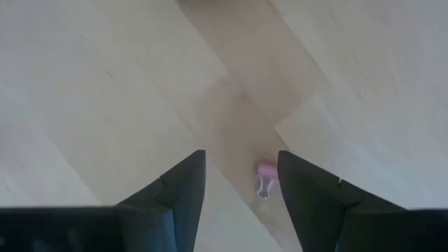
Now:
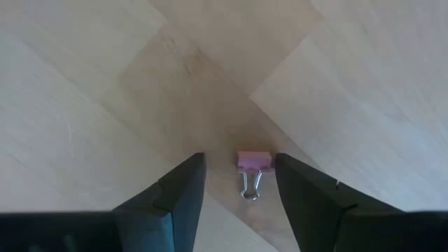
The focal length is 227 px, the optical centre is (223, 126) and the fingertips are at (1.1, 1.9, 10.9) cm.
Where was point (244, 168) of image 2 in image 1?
[261, 174]
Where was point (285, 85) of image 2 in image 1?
[298, 123]
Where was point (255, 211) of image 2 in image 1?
[265, 207]
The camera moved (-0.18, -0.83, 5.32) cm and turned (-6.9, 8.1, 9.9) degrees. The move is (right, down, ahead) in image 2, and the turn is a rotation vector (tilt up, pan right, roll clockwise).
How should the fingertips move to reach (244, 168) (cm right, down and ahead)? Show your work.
Match in image 1: (261, 174)
Lens distortion: small
With the camera's turn undone = (261, 174) rotated by (6.9, -8.1, -9.9) degrees = (233, 141)
Disparity in y = 141 - 168 = -27 px
Pixels from centre = 141 - 126 = 15 px
Depth = (focal length * move down - pixels from centre * move ahead) / disparity = (227 * (-0.83) - 15 * 5.32) / (-27) = (-188.41 - 79.8) / (-27) = -268.21 / (-27) = 9.9 cm
Right of the camera = (x - centre x) * depth / focal length = (244 - 223) * 9.9 / 227 = 0.9 cm
Down from the camera = (y - centre y) * depth / focal length = (168 - 126) * 9.9 / 227 = 1.8 cm
From the fingertips = (right, down, depth) - fingertips = (0.9, 1.8, 9.9) - (1.1, 1.9, 10.9) = (-0.2, -0.1, -1.0) cm
Is that point where the fingertips would close? yes
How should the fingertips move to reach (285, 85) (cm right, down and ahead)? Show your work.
Match in image 1: (298, 123)
Lens distortion: small
With the camera's turn undone = (298, 123) rotated by (6.9, -8.1, -9.9) degrees = (261, 86)
Disparity in x = 261 - 285 = -24 px
Pixels from centre = 261 - 223 = 38 px
Depth = (focal length * move right - pixels from centre * move ahead) / disparity = (227 * (-0.18) - 38 * 5.32) / (-24) = (-40.86 - 202.16) / (-24) = -243.02 / (-24) = 10.1 cm
Right of the camera = (x - centre x) * depth / focal length = (285 - 223) * 10.1 / 227 = 2.8 cm
Down from the camera = (y - centre y) * depth / focal length = (85 - 126) * 10.1 / 227 = -1.8 cm
From the fingertips = (right, down, depth) - fingertips = (2.8, -1.8, 10.1) - (1.1, 1.9, 10.9) = (1.7, -3.7, -0.8) cm
Is that point where the fingertips would close? no
